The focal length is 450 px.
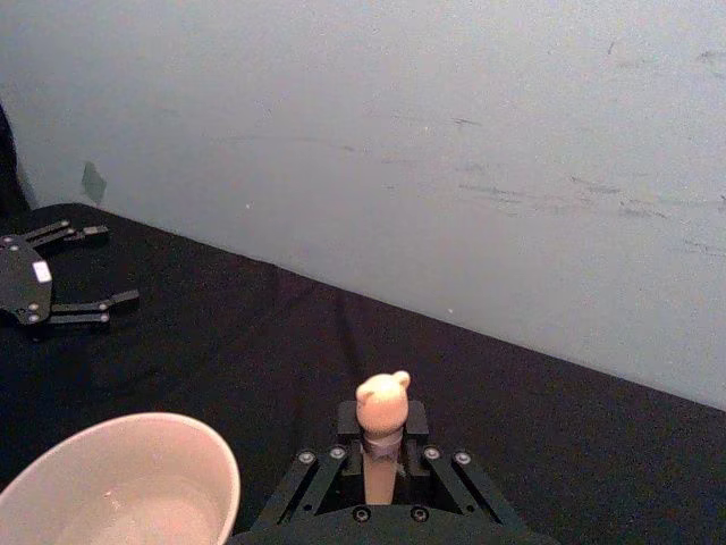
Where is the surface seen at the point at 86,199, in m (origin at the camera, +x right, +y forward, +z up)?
(-0.475, 0.771, 0.128)

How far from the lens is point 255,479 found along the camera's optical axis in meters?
0.333

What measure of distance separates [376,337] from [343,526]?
0.387m

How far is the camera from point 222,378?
1.395ft

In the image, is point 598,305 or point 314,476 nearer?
point 314,476

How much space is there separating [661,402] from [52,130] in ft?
3.018

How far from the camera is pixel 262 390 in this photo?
0.413m

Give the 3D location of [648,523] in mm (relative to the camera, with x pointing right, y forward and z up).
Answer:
(204, 314, -178)

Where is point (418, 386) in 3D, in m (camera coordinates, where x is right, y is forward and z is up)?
(0.055, 0.421, -0.107)

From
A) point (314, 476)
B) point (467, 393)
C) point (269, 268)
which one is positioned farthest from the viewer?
point (269, 268)

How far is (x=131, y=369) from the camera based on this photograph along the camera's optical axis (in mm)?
431

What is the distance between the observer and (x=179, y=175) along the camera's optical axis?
24.85 inches

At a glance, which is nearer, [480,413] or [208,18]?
[480,413]

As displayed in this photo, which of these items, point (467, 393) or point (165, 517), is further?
point (467, 393)

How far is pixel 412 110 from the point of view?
429 mm

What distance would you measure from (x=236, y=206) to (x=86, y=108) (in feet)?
0.966

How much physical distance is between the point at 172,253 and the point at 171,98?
0.682 ft

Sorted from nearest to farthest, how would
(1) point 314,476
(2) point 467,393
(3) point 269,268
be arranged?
(1) point 314,476, (2) point 467,393, (3) point 269,268

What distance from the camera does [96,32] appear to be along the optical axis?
0.584 metres

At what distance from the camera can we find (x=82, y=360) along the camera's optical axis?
43.8cm

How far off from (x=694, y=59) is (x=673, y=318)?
21.4 centimetres

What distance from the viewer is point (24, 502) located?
0.827ft

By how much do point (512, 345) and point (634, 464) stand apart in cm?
15.4
